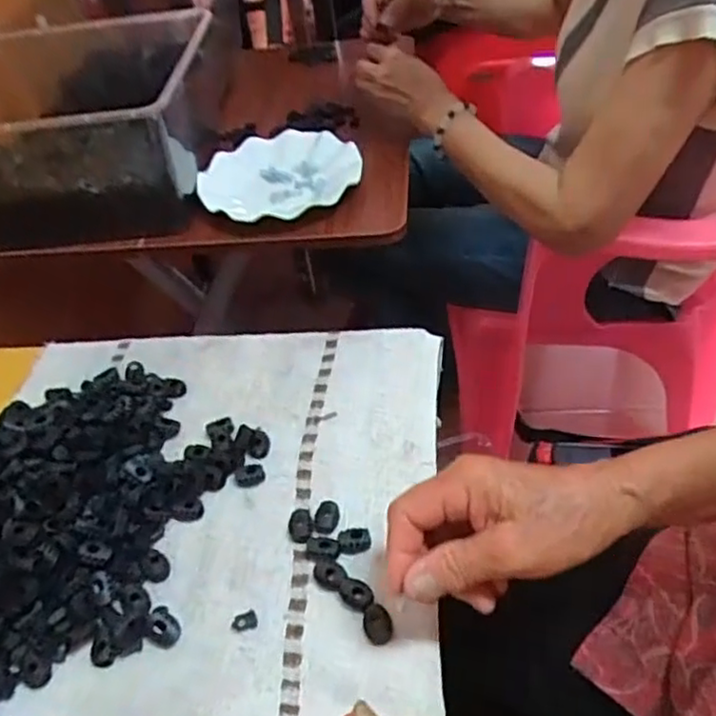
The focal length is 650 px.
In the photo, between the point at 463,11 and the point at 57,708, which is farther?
the point at 463,11

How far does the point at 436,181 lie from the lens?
999 mm

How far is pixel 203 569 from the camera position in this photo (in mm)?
447

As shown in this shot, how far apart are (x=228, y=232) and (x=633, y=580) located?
49.1 centimetres

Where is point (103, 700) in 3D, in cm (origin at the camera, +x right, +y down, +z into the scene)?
(-15.1, 20.3, 38.8)

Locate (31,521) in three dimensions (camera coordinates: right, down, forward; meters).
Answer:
(-0.216, 0.108, 0.432)

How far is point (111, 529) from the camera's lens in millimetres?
452

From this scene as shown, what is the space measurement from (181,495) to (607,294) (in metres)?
0.581

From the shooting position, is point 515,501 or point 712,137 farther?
point 712,137

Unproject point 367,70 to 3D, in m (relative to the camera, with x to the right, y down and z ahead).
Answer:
(0.012, -0.332, 0.756)

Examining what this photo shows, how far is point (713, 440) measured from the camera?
0.350 meters

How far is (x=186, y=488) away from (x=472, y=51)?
1.002 m

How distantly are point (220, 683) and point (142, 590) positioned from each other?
0.085 metres

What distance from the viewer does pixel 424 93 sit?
28.82 inches

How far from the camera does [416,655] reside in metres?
0.387

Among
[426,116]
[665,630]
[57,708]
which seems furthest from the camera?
[426,116]

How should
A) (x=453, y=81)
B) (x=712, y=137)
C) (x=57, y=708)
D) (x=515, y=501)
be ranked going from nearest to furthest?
(x=515, y=501)
(x=57, y=708)
(x=712, y=137)
(x=453, y=81)

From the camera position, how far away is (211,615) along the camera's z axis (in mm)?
423

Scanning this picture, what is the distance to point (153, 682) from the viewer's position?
392 millimetres

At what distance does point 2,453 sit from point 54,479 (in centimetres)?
4.9

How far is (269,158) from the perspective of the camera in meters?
0.775

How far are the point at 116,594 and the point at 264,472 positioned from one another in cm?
13.0

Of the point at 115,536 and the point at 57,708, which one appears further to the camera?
the point at 115,536
